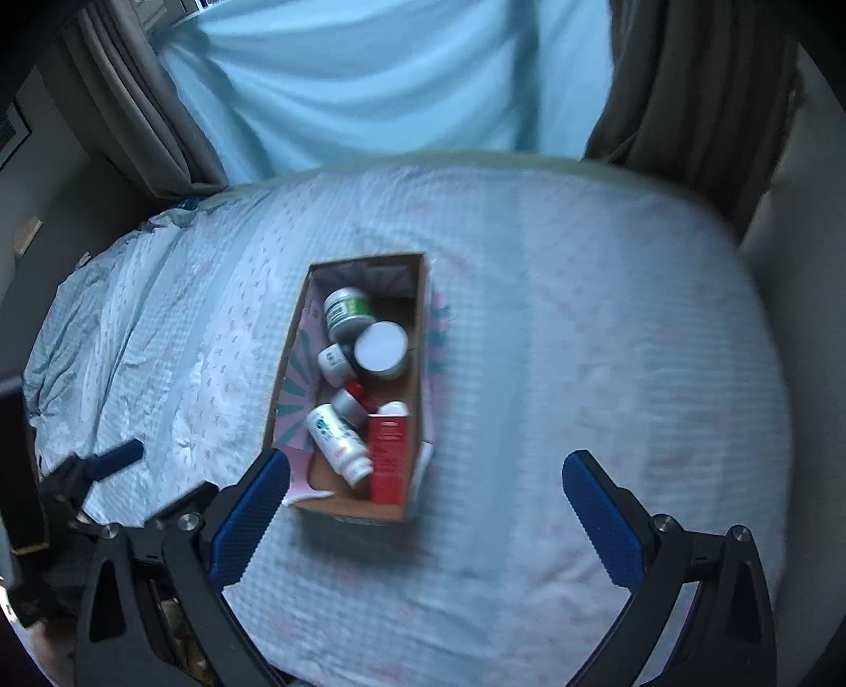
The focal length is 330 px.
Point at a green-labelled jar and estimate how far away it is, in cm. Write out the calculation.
Location: (347, 312)
Edges: (341, 288), (355, 339)
Apparent span = sqrt((355 - 341)^2 + (339 - 288)^2) = 53 px
True span ≈ 7.3 cm
Distance from the camera = focal length * true span / apparent span = 330 * 7.3 / 53 = 45.5 cm
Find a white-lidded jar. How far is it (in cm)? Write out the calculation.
Location: (381, 348)
Edges: (381, 321), (381, 379)
Apparent span = 379 - 321 = 58 px
True span ≈ 7.7 cm
Distance from the camera = focal length * true span / apparent span = 330 * 7.7 / 58 = 43.8 cm
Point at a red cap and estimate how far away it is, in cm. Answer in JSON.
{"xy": [355, 389], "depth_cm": 40.0}
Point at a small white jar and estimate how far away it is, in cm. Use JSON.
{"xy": [334, 364], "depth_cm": 40.8}
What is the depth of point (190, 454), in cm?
44.4
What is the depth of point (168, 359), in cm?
54.4
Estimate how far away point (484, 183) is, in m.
0.56
